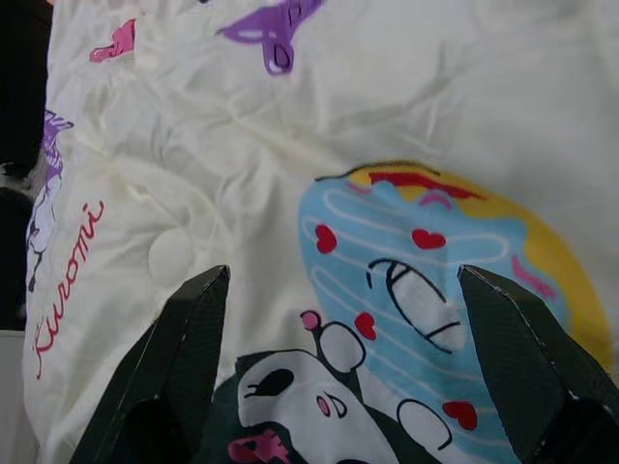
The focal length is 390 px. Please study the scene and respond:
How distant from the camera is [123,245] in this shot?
22.5 cm

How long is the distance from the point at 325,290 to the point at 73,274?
0.173 meters

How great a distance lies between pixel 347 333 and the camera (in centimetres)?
15.2

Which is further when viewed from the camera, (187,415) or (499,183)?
(499,183)

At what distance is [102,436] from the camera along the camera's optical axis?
6.1cm

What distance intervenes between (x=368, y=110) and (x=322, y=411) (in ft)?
0.409

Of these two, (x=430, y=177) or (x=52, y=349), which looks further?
(x=52, y=349)

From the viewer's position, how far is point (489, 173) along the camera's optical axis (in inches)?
5.53

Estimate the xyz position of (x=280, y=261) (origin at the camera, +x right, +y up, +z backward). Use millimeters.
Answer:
(-13, -15, -171)

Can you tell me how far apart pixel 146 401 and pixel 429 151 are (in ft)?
0.427

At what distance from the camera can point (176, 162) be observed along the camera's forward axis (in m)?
0.223

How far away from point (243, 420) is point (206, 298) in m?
0.101

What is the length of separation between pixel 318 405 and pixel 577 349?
0.108 m

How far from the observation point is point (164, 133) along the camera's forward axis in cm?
23.4

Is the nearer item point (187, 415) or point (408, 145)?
point (187, 415)

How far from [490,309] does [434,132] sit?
0.082 m

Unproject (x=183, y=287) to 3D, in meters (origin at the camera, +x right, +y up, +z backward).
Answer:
(-0.031, -0.015, -0.095)

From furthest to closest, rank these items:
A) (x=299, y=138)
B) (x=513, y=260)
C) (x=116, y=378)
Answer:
(x=299, y=138)
(x=513, y=260)
(x=116, y=378)

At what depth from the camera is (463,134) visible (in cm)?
14.6

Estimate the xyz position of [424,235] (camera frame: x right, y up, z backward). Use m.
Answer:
(0.041, -0.003, -0.140)

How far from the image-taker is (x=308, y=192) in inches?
6.63

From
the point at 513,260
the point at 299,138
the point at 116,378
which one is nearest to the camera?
the point at 116,378

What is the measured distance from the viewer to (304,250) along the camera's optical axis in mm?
165
